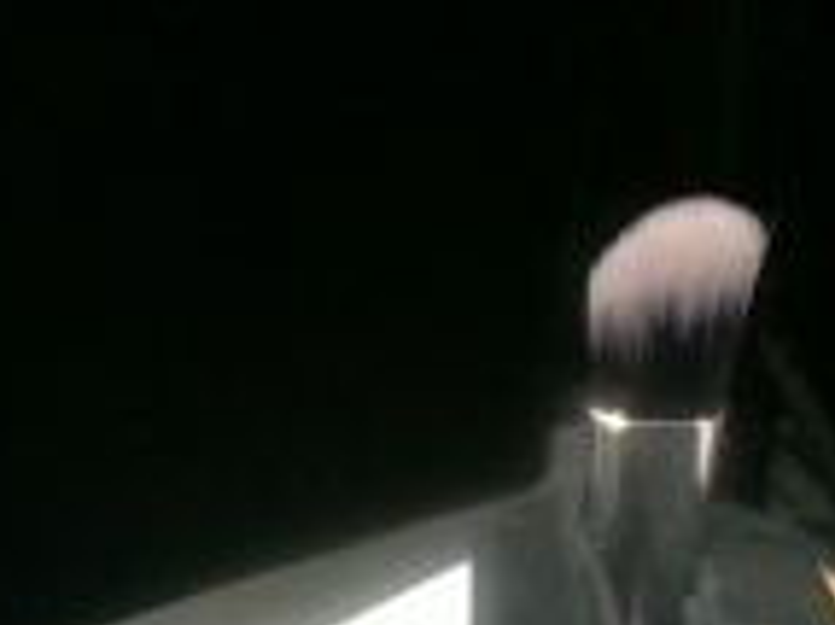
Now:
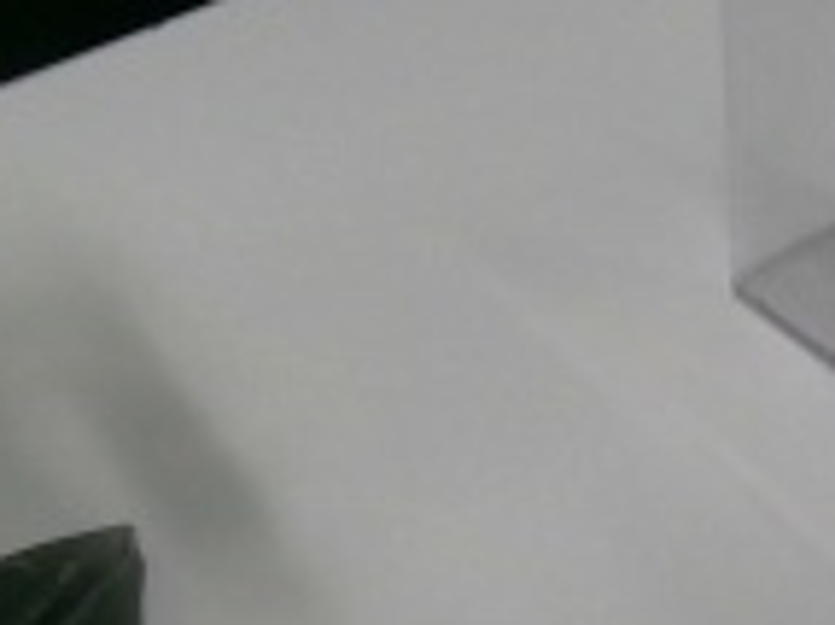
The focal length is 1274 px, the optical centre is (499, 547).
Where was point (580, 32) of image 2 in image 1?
out of view
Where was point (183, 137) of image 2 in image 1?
out of view
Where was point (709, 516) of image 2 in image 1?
out of view
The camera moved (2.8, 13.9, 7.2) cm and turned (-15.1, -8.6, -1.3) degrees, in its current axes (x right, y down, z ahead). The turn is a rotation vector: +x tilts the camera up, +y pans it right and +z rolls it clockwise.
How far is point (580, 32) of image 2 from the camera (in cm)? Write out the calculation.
Match in image 1: out of view, so can't triangulate
Estimated depth ≈ 41.6 cm
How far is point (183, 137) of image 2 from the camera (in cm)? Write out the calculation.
Match in image 1: out of view, so can't triangulate
Estimated depth ≈ 40.9 cm
